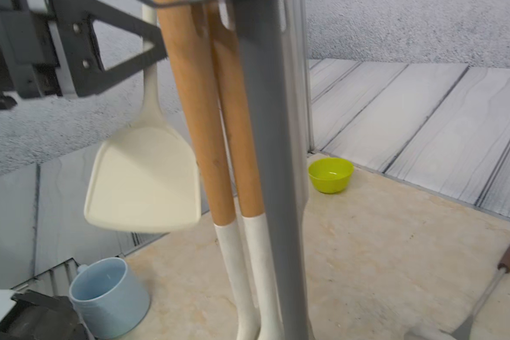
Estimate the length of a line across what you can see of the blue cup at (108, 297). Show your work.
True span ≈ 12.4 cm
Opposite edges: (86, 265), (131, 329)
Apparent span = √((131 - 86)² + (329 - 265)²) = 78 px
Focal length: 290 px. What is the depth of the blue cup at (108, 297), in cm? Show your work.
Distance from the camera = focal length × true span / apparent span = 290 × 12.4 / 78 = 46.1 cm
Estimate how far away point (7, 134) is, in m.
0.502
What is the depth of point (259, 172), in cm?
15.2
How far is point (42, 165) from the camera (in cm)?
54.7
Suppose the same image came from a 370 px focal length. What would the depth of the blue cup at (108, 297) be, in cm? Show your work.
Distance from the camera = focal length × true span / apparent span = 370 × 12.4 / 78 = 58.8 cm
